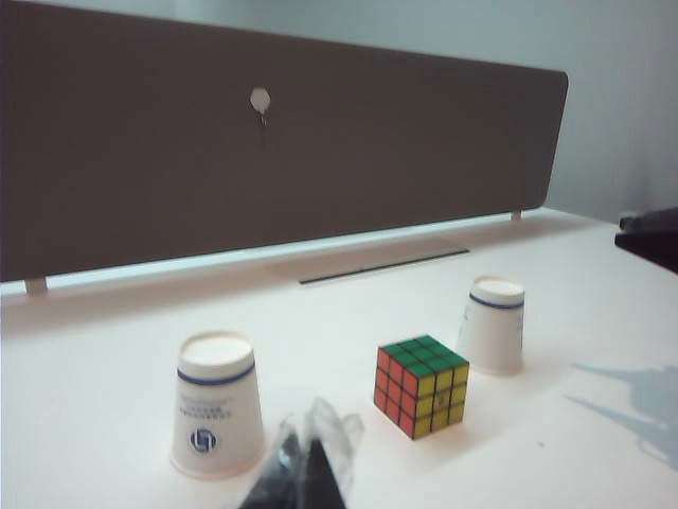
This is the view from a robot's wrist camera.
Which appears later when sweeping across the photo from left to right, the paper cup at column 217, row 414 or the puzzle cube at column 422, row 376? -> the puzzle cube
If I'm facing the camera, should I look to my left or right of the paper cup to find the puzzle cube at column 422, row 376? -> left
